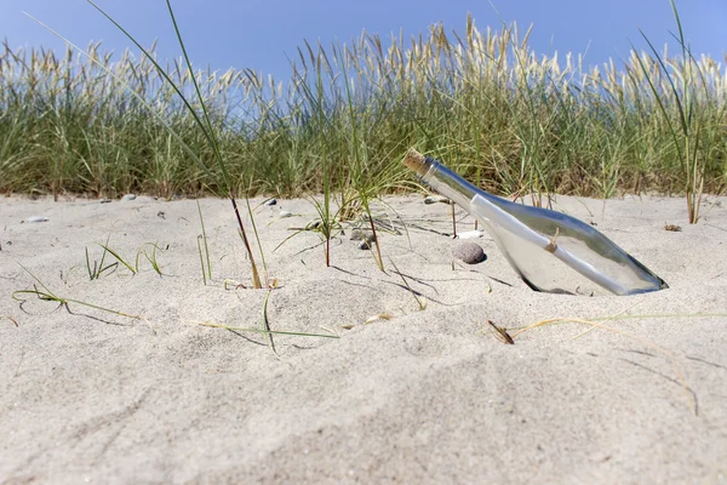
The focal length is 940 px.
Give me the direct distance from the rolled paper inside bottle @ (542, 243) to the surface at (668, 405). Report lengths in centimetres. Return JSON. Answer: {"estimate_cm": 28.2}
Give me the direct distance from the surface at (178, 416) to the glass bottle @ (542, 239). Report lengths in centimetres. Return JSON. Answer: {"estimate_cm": 40.6}
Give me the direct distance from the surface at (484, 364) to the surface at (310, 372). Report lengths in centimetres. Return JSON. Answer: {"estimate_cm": 13.6}
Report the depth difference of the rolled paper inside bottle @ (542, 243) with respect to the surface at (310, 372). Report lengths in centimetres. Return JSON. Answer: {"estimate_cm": 17.6}
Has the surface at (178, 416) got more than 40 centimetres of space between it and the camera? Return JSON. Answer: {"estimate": true}
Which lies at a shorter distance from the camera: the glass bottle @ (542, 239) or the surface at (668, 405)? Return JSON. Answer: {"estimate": "surface at (668, 405)"}
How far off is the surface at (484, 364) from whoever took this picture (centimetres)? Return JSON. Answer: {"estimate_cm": 72.8}
